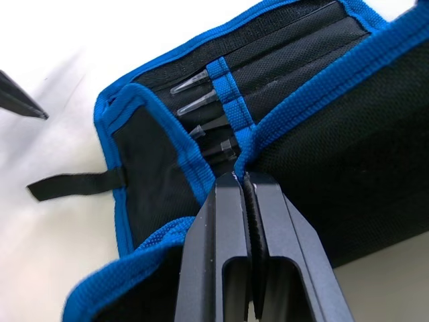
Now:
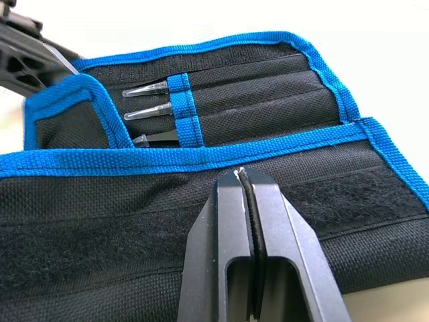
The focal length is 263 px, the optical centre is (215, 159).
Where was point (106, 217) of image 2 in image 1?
hidden
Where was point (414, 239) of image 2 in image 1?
out of view
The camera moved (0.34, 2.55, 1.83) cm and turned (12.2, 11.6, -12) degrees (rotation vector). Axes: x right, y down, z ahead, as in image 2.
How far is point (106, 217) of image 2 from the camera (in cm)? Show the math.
Match in image 1: hidden, so can't triangulate
Depth ~ 10.1 cm
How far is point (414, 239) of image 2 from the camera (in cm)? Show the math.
Match in image 1: out of view, so can't triangulate
Depth ~ 8.5 cm
